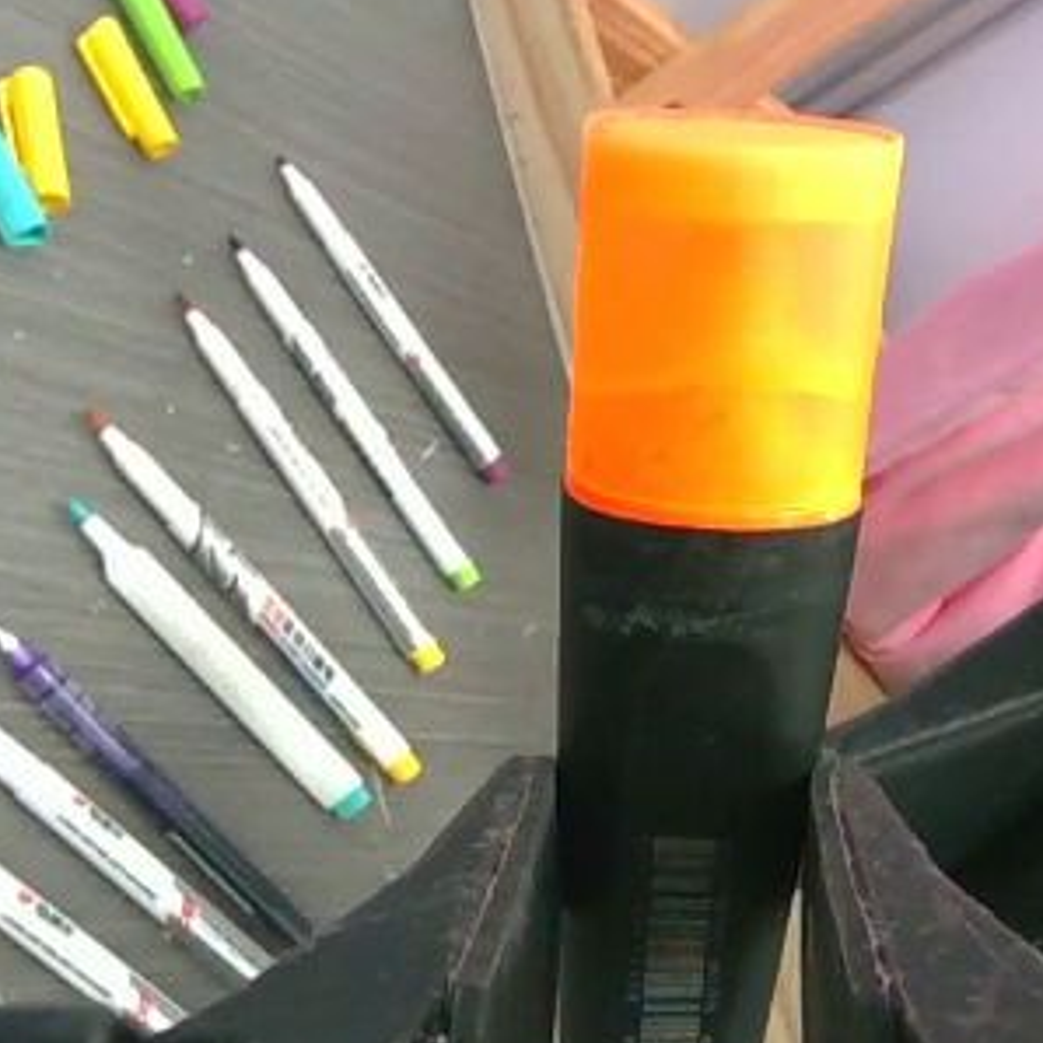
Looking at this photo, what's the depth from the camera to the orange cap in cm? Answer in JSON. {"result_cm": 11}
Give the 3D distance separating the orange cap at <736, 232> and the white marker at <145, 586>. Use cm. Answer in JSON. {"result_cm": 29}
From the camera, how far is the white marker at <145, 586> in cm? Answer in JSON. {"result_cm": 35}
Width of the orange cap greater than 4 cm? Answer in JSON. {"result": false}
